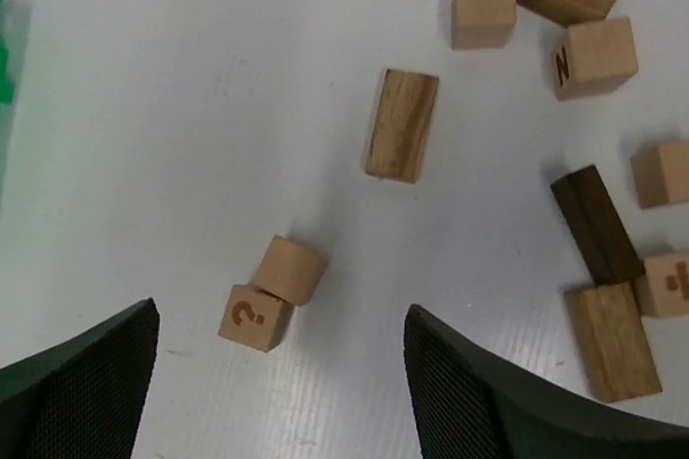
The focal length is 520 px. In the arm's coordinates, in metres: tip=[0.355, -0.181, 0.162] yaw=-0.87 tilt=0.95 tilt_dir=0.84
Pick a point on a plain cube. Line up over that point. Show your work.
Plain cube: pixel (290, 269)
Spot straight below the gripper: (341, 298)
Gap right in the picture ≈ -0.024 m
Gap up in the picture ≈ 0.016 m
Picture right, in the arm's axes = (cos(yaw), sin(yaw)) = (cos(-0.87), sin(-0.87)) = (0.645, -0.764)
Picture up, in the arm's axes = (-sin(yaw), cos(yaw)) = (0.764, 0.645)
Move = gap right × picture right + gap up × picture up = -0.024 × (0.645, -0.764) + 0.016 × (0.764, 0.645) = (-0.003, 0.029) m
New position = tip + move = (0.355, -0.181) + (-0.003, 0.029) = (0.352, -0.152) m
Length of the move = √((-0.003)² + 0.029²) = 0.029 m
Already lined up (within 0.02 m)? 0.029 ≥ 0.02, so no
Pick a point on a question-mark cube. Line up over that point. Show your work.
Question-mark cube: pixel (257, 317)
Spot straight below the gripper: (341, 298)
Gap right in the picture ≈ -0.042 m
Gap up in the picture ≈ -0.010 m
Picture right, in the arm's axes = (cos(yaw), sin(yaw)) = (cos(-0.87), sin(-0.87)) = (0.645, -0.764)
Picture up, in the arm's axes = (-sin(yaw), cos(yaw)) = (0.764, 0.645)
Move = gap right × picture right + gap up × picture up = -0.042 × (0.645, -0.764) + (-0.010) × (0.764, 0.645) = (-0.035, 0.026) m
New position = tip + move = (0.355, -0.181) + (-0.035, 0.026) = (0.320, -0.155) m
Length of the move = √((-0.035)² + 0.026²) = 0.044 m
Already lined up (within 0.02 m)? 0.044 ≥ 0.02, so no
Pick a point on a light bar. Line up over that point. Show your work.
Light bar: pixel (402, 125)
Spot straight below the gripper: (341, 298)
Gap right in the picture ≈ 0.034 m
Gap up in the picture ≈ 0.097 m
Picture right, in the arm's axes = (cos(yaw), sin(yaw)) = (cos(-0.87), sin(-0.87)) = (0.645, -0.764)
Picture up, in the arm's axes = (-sin(yaw), cos(yaw)) = (0.764, 0.645)
Move = gap right × picture right + gap up × picture up = 0.034 × (0.645, -0.764) + 0.097 × (0.764, 0.645) = (0.096, 0.037) m
New position = tip + move = (0.355, -0.181) + (0.096, 0.037) = (0.451, -0.144) m
Length of the move = √(0.096² + 0.037²) = 0.103 m
Already lined up (within 0.02 m)? 0.103 ≥ 0.02, so no
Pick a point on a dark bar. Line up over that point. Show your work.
Dark bar: pixel (593, 224)
Spot straight below the gripper: (341, 298)
Gap right in the picture ≈ 0.129 m
Gap up in the picture ≈ 0.040 m
Picture right, in the arm's axes = (cos(yaw), sin(yaw)) = (cos(-0.87), sin(-0.87)) = (0.645, -0.764)
Picture up, in the arm's axes = (-sin(yaw), cos(yaw)) = (0.764, 0.645)
Move = gap right × picture right + gap up × picture up = 0.129 × (0.645, -0.764) + 0.040 × (0.764, 0.645) = (0.114, -0.073) m
New position = tip + move = (0.355, -0.181) + (0.114, -0.073) = (0.469, -0.254) m
Length of the move = √(0.114² + (-0.073)²) = 0.135 m
Already lined up (within 0.02 m)? 0.135 ≥ 0.02, so no
